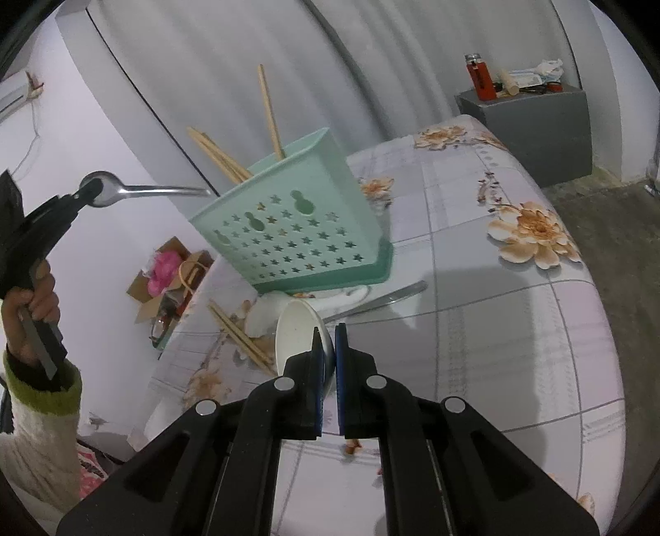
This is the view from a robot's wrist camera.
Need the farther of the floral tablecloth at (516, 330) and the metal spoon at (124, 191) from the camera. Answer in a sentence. The farther one is the metal spoon.
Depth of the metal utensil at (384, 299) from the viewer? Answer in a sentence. It's 22.4 cm away.
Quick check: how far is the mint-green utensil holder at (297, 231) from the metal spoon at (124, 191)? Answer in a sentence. I'd say 19.5 cm.
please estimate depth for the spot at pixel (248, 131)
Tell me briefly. Approximately 105.4 cm.
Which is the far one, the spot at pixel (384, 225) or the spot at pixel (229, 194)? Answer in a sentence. That's the spot at pixel (384, 225).
